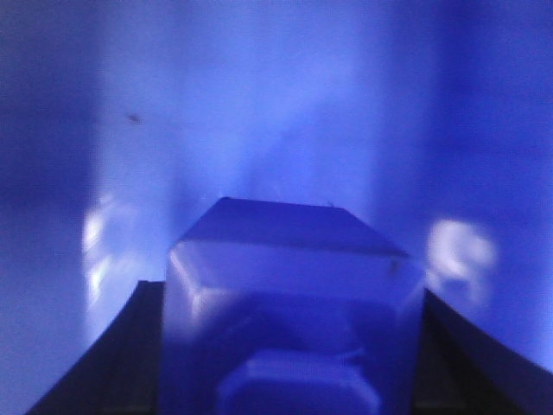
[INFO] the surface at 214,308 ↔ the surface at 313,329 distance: 1.7 centimeters
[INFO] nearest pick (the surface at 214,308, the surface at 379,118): the surface at 214,308
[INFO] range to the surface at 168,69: 17.2 centimeters
